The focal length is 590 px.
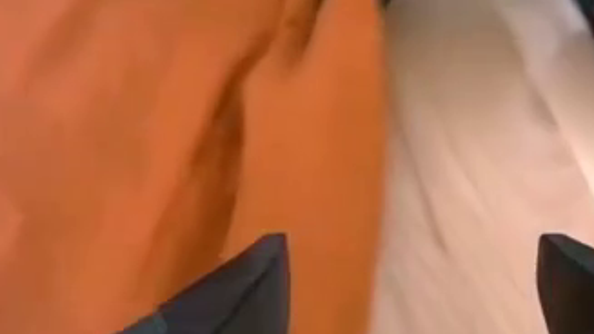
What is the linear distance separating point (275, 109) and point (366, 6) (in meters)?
0.053

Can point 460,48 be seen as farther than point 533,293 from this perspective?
Yes

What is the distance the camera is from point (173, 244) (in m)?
0.197

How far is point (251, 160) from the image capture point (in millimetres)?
207

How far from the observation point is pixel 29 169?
20.5 centimetres

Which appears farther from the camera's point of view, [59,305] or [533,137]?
[533,137]

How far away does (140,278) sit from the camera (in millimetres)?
190

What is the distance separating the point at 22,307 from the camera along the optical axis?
0.601 feet

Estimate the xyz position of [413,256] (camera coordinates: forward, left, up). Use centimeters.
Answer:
(20.1, -4.0, -3.1)

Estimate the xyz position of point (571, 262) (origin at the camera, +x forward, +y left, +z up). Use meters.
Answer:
(0.089, -0.043, -0.015)

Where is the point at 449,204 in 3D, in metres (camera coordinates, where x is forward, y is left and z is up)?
(0.212, -0.056, -0.014)

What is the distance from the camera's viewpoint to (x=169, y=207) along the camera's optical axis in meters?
0.203

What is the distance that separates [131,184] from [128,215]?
11mm

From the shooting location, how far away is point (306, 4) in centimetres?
24.8

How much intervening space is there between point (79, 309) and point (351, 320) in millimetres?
82

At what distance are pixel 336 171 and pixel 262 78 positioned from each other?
0.165 feet

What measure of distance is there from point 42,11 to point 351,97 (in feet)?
0.409

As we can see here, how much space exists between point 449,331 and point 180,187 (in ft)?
0.336

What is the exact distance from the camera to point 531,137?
22.9 centimetres

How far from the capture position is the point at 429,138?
225mm

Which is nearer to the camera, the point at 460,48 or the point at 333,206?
the point at 333,206
